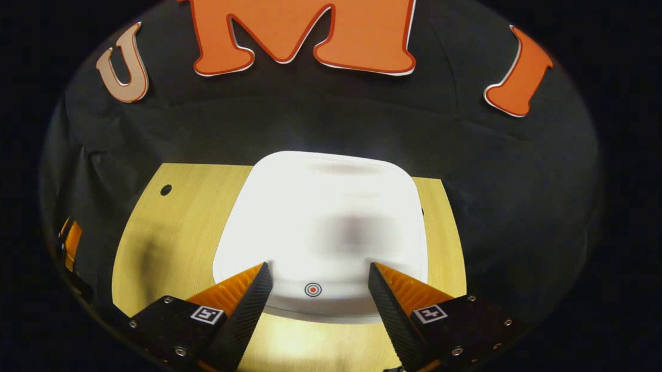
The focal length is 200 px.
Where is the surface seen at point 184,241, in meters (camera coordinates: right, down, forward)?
(-0.380, 0.164, 0.369)

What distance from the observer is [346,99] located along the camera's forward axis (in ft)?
0.93

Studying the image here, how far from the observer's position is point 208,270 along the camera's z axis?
1.095ft

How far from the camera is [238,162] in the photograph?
48.7 centimetres

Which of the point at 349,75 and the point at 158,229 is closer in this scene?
the point at 349,75

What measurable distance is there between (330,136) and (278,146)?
12.5 cm

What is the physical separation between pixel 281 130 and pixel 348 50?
225 mm

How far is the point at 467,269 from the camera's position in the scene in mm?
625

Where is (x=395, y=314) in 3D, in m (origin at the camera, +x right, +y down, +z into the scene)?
(0.037, 0.079, 0.077)

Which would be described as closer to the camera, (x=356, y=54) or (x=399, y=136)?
(x=356, y=54)

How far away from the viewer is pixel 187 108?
0.27m

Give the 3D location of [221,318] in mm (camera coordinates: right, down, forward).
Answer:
(-50, 72, 57)

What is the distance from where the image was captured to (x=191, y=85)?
0.22m

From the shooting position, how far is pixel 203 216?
0.42 m

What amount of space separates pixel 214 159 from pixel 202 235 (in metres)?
0.25

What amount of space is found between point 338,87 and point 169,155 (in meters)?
0.57

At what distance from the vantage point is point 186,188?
473 millimetres

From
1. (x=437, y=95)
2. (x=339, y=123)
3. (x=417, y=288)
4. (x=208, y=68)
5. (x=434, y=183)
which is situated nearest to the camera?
(x=417, y=288)

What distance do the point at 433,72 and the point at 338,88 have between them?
0.515ft

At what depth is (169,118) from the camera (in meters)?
0.29

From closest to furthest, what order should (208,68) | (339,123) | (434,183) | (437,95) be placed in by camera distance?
(208,68) < (437,95) < (339,123) < (434,183)

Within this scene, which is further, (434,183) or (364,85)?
(434,183)

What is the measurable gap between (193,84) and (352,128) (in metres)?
0.32
